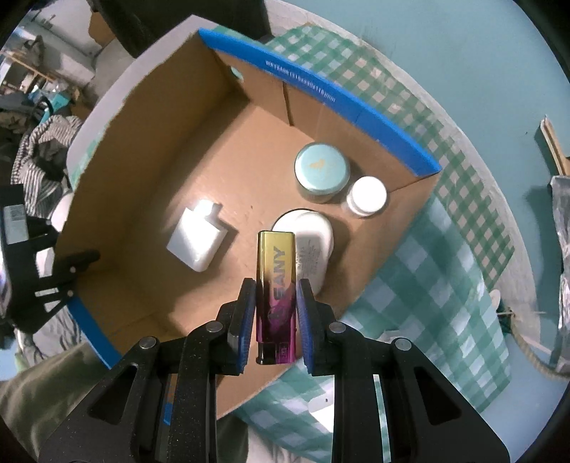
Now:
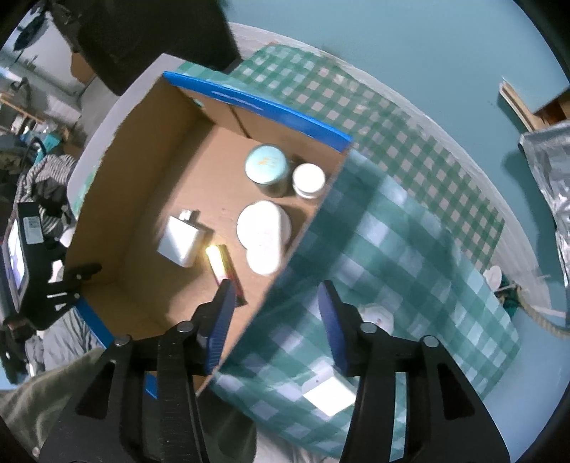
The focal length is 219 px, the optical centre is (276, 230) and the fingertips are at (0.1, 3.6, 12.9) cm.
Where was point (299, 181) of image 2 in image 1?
[357, 196]
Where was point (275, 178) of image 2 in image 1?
[332, 188]
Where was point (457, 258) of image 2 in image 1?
[480, 293]
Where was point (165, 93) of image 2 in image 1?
[196, 55]
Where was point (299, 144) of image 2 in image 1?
[364, 150]
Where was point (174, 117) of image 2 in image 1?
[203, 86]
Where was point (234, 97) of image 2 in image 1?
[295, 75]
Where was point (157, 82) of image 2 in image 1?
[188, 40]
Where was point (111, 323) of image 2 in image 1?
[104, 320]
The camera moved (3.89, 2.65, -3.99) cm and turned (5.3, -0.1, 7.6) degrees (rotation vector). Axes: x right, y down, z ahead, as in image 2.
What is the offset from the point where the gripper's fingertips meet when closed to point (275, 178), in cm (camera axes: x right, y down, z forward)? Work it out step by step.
Match in image 1: (332, 188)
Lens distortion: small
Without the rotation = (332, 188) rotated by (-5.3, 0.1, -7.6) degrees = (327, 202)
Disparity in x = 327 - 275 = 52 px
Pixels from centre = 327 - 276 = 51 px
Depth = (focal length · move right - pixels from centre · move ahead) / disparity = (219 · 3.89 - 51 · (-3.99)) / 52 = (851.91 - (-203.49)) / 52 = 1055.4 / 52 = 20.3 cm
Right of the camera = (x - centre x) · depth / focal length = (275 - 276) · 20.3 / 219 = -0.1 cm
Down from the camera = (y - centre y) · depth / focal length = (178 - 230) · 20.3 / 219 = -4.8 cm
From the fingertips = (right, down, depth) - fingertips = (-0.1, -4.8, 20.3) - (0.1, 3.6, 12.9) = (-0.2, -8.4, 7.4) cm
Between the fingers? no
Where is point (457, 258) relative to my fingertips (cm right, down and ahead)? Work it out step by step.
Match in image 1: (480, 293)
Lens distortion: too large to triangulate
Depth ≈ 22.4 cm
Right of the camera ≈ 24.9 cm
Down from the camera ≈ 3.8 cm
From the fingertips = (right, down, depth) - fingertips = (24.9, 3.8, 22.4) - (0.1, 3.6, 12.9) = (24.8, 0.2, 9.5) cm
Between the fingers? no
